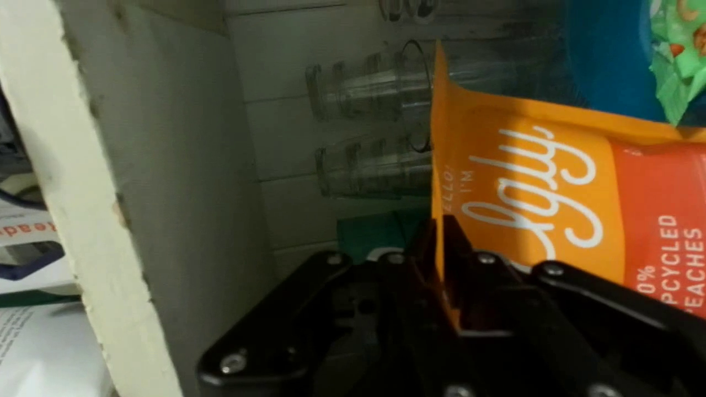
Need to know the nearer one: the orange sachet at (535,193) or pixel (135,64). Format: JSON
=> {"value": "pixel (135,64)"}
distance camera pixel (105,130)
[centimetres] Round it. Format: JSON
=> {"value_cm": 12}
Pixel (604,294) is it farther from camera than pixel (8,228)? Format: JSON
=> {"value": false}
When you look at this photo, can you tell me which of the two, pixel (203,222) or pixel (11,39), is positioned farther away from the camera that took it? Format: JSON
=> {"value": "pixel (203,222)"}
Give me the range from the camera to pixel (479,101). [centimetres] Round it. Format: JSON
=> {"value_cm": 20}
Pixel (11,39) and the orange sachet at (535,193): distance? [centimetres] Round it. Format: JSON
=> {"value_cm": 20}
Report the point-to-point distance between pixel (105,130) and pixel (8,228). [centimetres] Round it. Format: JSON
=> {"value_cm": 5}
